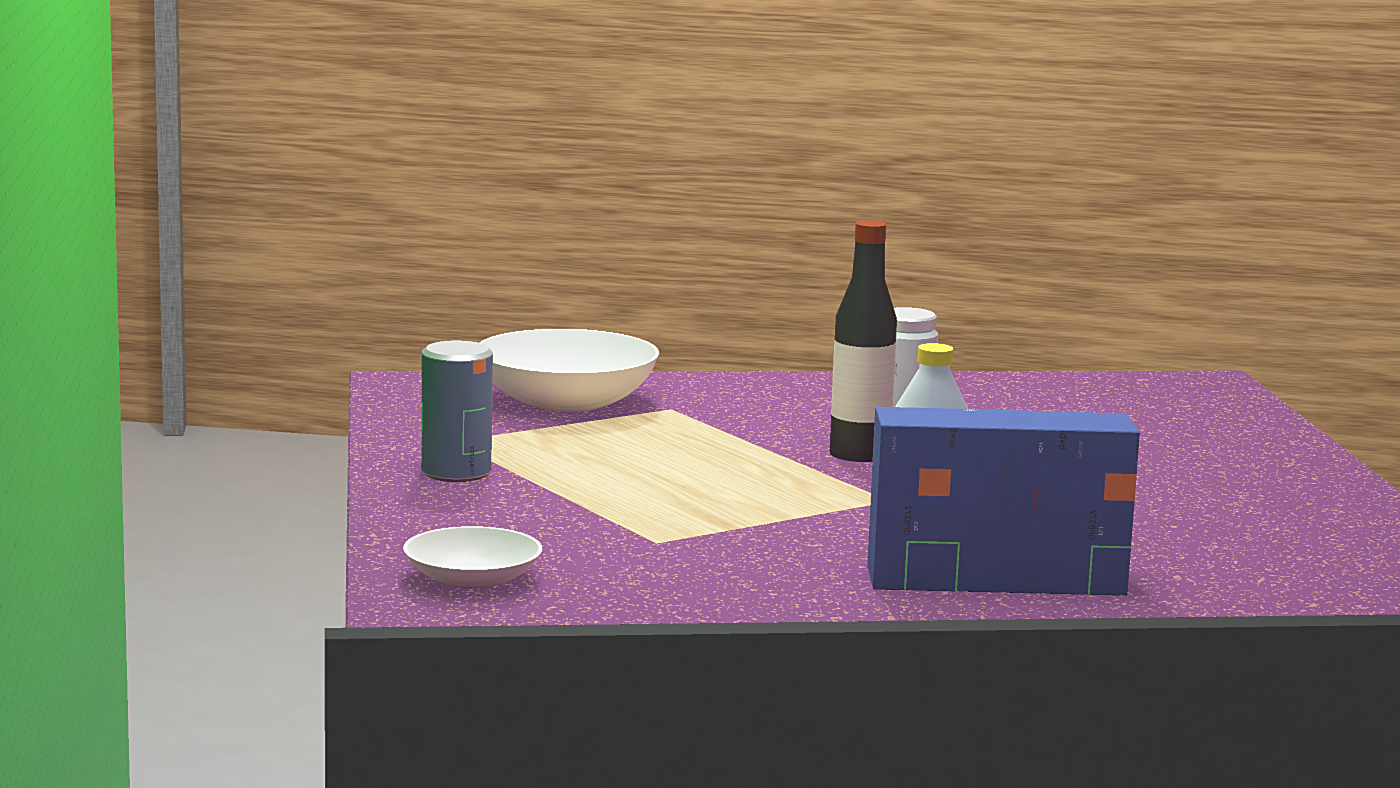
depth check: the can at pixel (456, 411) beyond the bowl at pixel (569, 358)? (yes/no)
=> No.
Can you estimate how far the point at (1042, 477) is from the bowl at pixel (569, 358)?
=> 0.78m.
Estimate the real-world distance between the can at pixel (456, 411) and the box at pixel (1002, 501).
=> 0.55m.
How far back from the lens is the box at pixel (1002, 501)?
=> 2.17m.
Tell me the distance between the camera and the point at (405, 457).
=> 2.53m.
Camera distance of the point at (630, 193)?
=> 5.46m.
What's the range from the camera to the point at (1121, 438)?
=> 2.16m.
